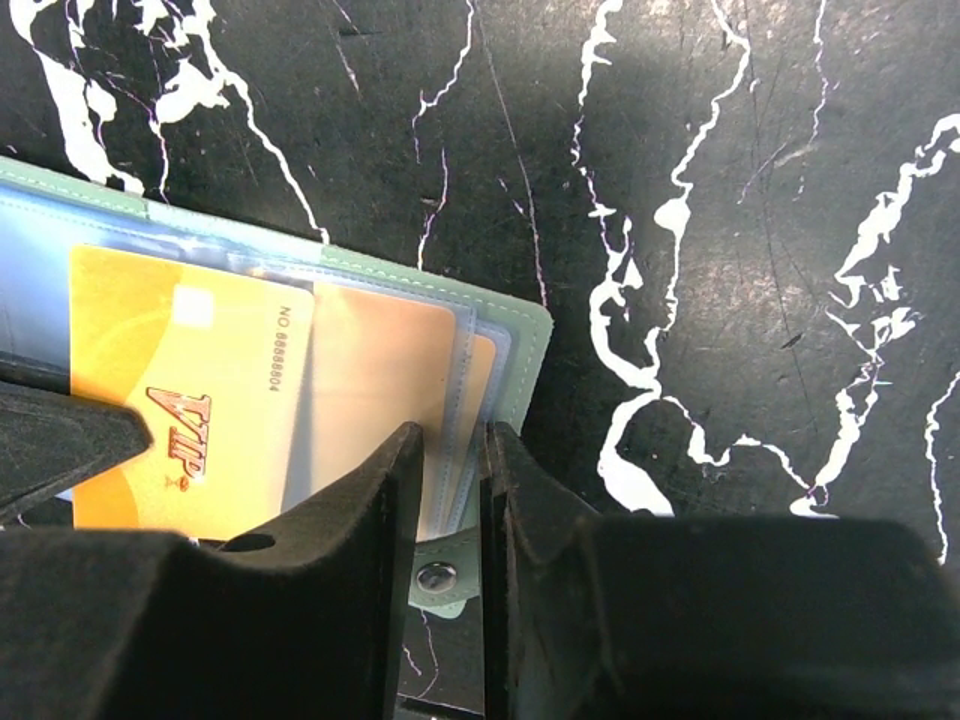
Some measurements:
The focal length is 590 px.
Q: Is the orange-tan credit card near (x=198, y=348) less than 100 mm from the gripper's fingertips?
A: yes
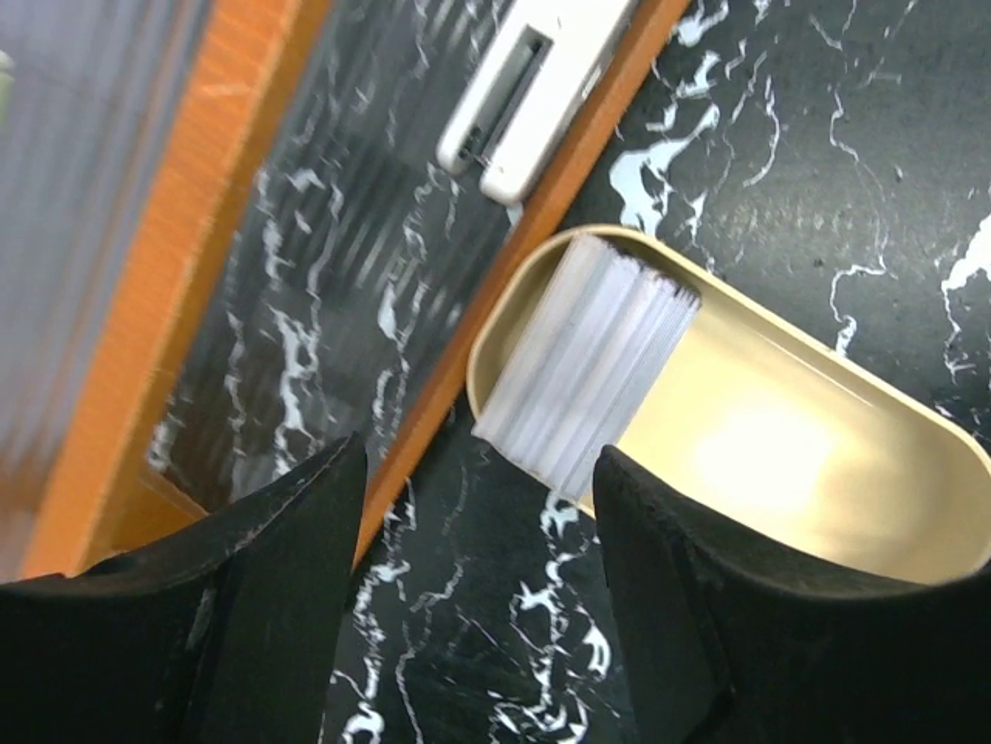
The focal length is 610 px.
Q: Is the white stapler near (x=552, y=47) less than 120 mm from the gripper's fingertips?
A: no
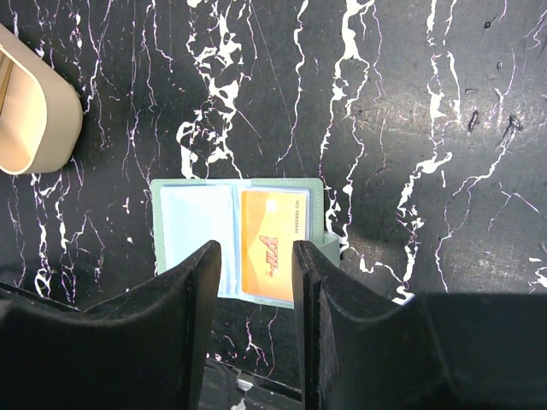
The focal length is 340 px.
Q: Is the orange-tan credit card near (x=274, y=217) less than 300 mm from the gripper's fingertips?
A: yes
